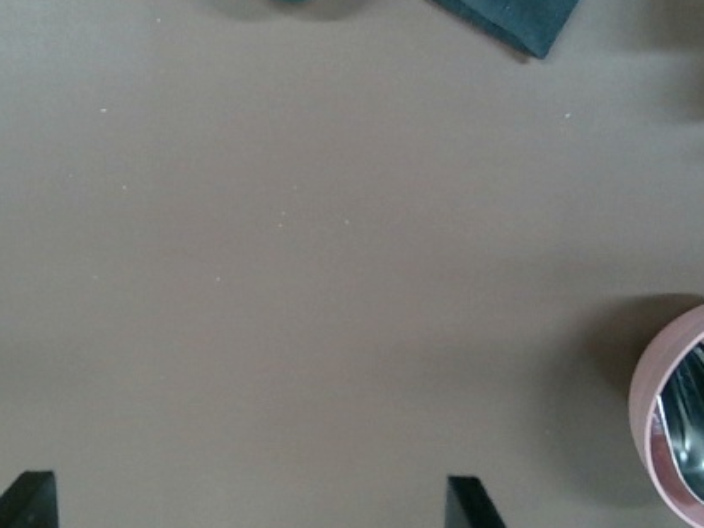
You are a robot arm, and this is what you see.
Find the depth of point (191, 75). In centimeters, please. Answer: 50.7 centimeters
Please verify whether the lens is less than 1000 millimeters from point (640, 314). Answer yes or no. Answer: Yes
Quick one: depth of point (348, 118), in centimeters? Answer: 52.3 centimeters
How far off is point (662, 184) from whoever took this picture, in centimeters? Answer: 55.4 centimeters
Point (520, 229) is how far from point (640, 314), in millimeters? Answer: 129 millimeters
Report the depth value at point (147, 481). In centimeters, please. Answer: 58.0 centimeters
